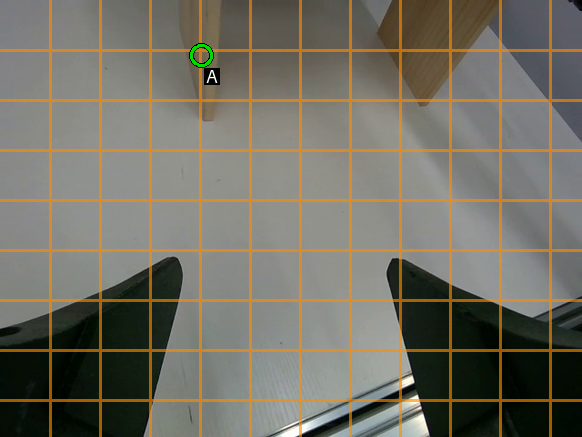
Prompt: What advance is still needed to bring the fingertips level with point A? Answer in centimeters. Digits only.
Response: 35.5

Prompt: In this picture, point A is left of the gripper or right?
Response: left

